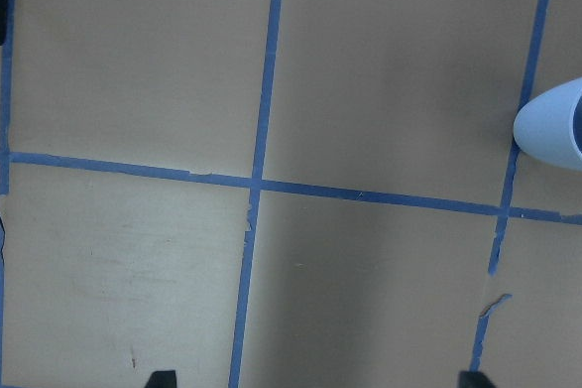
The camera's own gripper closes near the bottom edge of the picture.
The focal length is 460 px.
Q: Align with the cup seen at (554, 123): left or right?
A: right
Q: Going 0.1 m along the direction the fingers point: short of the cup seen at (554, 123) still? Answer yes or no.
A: yes
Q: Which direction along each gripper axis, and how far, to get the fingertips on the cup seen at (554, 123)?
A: right by 0.197 m, up by 0.108 m, forward by 0.198 m
